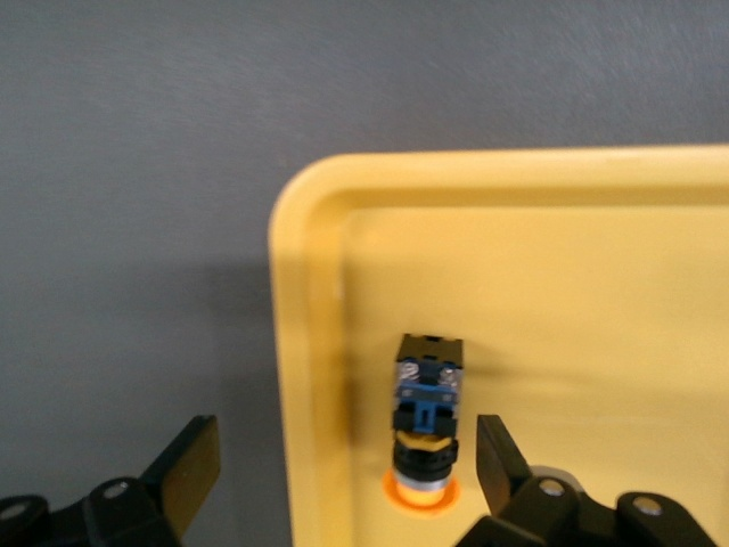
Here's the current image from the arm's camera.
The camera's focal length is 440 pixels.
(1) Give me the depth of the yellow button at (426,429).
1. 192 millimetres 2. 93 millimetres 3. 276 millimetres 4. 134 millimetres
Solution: 1. 192 millimetres
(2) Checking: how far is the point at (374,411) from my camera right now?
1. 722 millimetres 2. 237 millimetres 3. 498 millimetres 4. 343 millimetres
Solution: 2. 237 millimetres
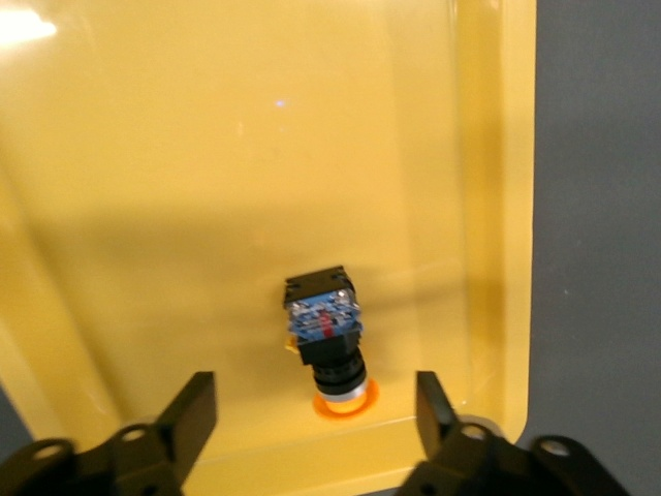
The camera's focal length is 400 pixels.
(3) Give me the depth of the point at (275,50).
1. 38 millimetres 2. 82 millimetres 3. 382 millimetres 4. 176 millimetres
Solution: 4. 176 millimetres
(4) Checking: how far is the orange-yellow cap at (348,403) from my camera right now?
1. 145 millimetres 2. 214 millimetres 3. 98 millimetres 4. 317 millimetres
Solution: 2. 214 millimetres
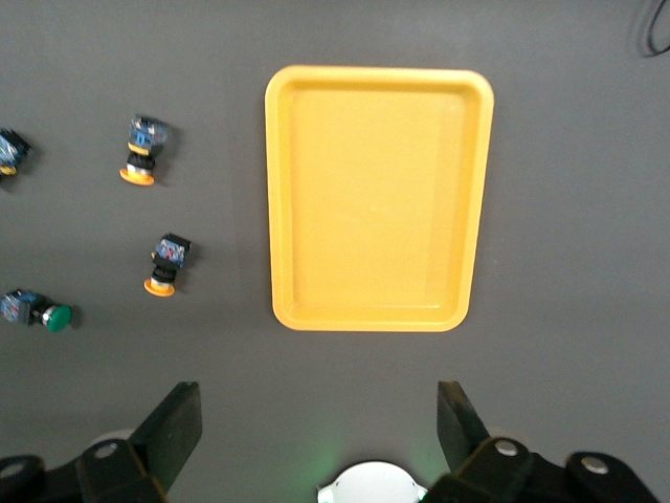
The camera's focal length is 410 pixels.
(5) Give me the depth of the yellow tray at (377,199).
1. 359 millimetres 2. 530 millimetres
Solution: 2. 530 millimetres
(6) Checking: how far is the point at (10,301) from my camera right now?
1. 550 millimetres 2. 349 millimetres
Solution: 1. 550 millimetres
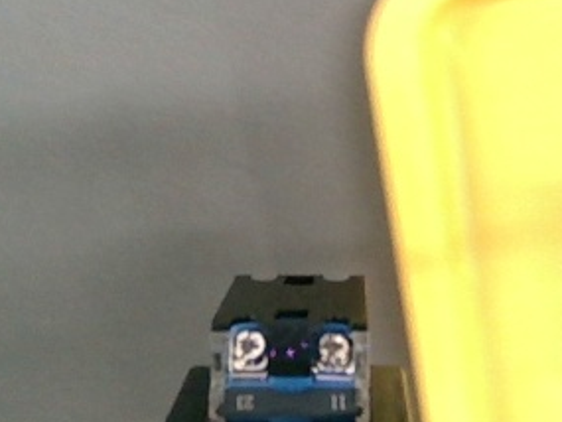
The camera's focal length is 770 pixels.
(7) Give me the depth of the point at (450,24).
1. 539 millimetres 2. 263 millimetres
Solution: 2. 263 millimetres
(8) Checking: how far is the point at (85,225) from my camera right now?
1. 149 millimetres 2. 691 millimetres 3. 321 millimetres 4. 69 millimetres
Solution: 3. 321 millimetres
